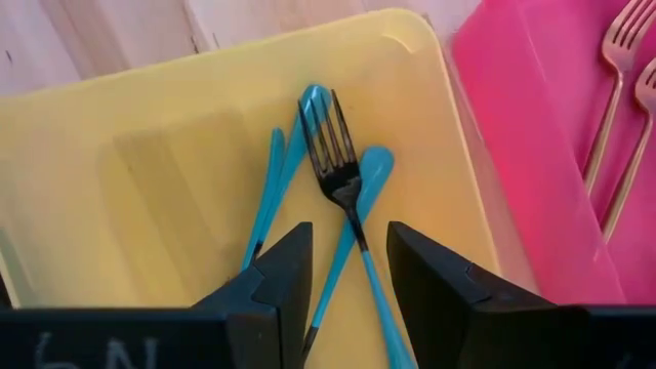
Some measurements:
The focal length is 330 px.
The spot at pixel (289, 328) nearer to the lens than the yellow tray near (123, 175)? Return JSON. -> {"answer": true}
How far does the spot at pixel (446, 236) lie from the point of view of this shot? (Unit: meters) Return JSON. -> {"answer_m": 0.212}
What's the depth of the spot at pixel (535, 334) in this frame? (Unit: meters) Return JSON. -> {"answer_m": 0.046}
